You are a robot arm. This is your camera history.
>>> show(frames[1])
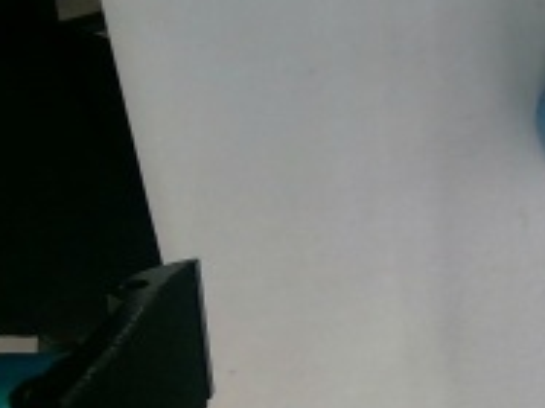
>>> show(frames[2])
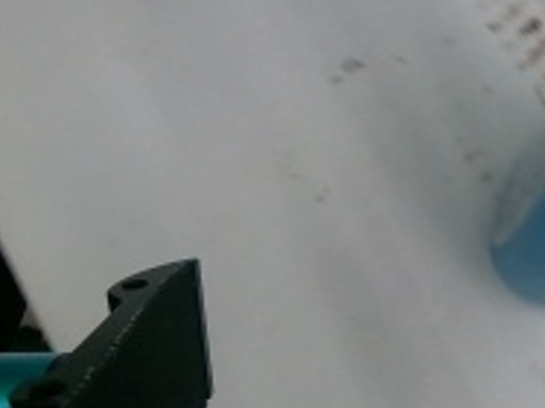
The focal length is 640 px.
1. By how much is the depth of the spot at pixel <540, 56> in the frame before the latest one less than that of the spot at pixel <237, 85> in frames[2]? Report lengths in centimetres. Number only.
4.0
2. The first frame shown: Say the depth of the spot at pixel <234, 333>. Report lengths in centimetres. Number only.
28.6
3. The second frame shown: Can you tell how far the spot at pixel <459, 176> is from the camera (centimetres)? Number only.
25.5
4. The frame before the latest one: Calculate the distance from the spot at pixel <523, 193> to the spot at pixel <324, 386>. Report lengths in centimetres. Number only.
12.3
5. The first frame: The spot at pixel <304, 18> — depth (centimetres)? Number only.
25.6
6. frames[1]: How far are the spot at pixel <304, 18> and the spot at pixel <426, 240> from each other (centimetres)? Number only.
10.2
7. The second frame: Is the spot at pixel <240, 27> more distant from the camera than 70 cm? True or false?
false
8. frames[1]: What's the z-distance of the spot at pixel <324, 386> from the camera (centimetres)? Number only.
28.3
